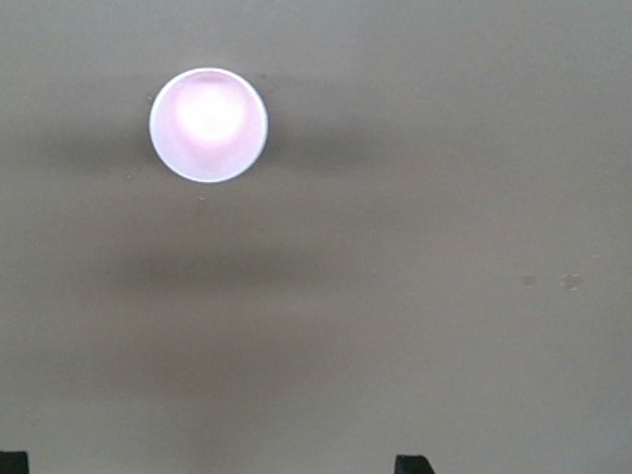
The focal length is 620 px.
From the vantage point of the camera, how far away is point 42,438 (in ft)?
1.829

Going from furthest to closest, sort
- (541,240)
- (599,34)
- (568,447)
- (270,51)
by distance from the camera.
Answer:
(568,447) → (541,240) → (599,34) → (270,51)

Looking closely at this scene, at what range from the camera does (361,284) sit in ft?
1.809

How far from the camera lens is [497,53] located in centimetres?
49.9

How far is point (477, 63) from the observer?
49.9 centimetres

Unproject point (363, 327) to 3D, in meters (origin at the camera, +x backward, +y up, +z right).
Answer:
(-0.567, -0.082, 0.041)

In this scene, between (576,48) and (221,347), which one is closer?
(576,48)

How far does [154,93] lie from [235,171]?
108 mm

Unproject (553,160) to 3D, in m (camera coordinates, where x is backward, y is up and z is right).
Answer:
(-0.538, 0.064, 0.197)

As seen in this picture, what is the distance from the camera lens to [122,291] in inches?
20.45

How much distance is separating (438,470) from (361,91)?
388mm

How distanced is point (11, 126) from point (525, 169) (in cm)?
41.9

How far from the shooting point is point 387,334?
57.3 centimetres

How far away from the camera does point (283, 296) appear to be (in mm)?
544

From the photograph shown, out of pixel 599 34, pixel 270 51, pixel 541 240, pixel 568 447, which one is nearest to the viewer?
pixel 270 51

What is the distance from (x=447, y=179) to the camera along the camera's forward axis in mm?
529

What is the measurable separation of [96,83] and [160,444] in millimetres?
339

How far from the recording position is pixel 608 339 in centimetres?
61.1

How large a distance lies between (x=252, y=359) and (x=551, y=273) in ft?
0.916

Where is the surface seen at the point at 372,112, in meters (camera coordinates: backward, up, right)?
(-0.500, 0.099, 0.044)

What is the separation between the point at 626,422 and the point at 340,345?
31.1cm

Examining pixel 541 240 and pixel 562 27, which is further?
pixel 541 240

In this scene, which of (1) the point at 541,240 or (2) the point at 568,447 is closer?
(1) the point at 541,240
